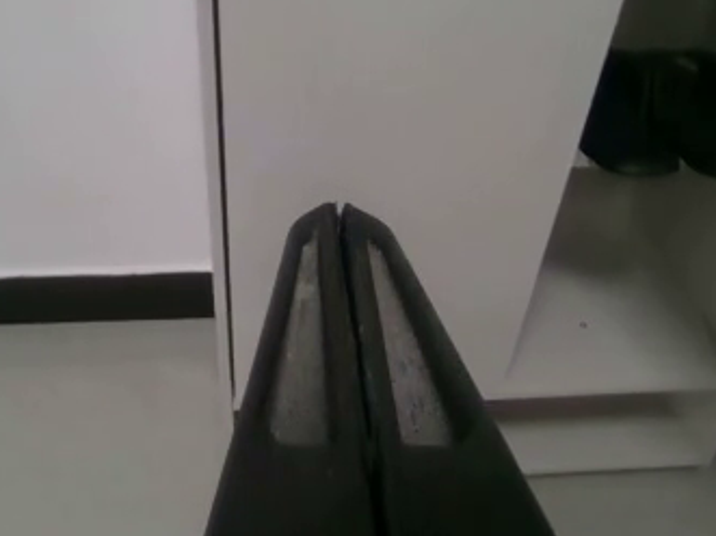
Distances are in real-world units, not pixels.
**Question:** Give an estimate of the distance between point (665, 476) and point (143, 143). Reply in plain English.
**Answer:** Roughly 61.9 cm.

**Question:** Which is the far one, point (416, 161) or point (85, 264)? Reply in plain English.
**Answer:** Point (85, 264) is farther.

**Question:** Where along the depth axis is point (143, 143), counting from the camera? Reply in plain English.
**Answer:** The depth is 69.3 cm.

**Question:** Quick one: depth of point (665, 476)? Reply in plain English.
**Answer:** It's roughly 75.0 cm from the lens.

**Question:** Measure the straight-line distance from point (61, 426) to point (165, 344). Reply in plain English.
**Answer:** Roughly 14.6 cm in a straight line.

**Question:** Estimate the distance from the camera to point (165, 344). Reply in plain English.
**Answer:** Point (165, 344) sits about 80.1 cm away.

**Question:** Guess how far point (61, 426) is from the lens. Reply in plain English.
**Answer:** I'd estimate 71.1 cm.

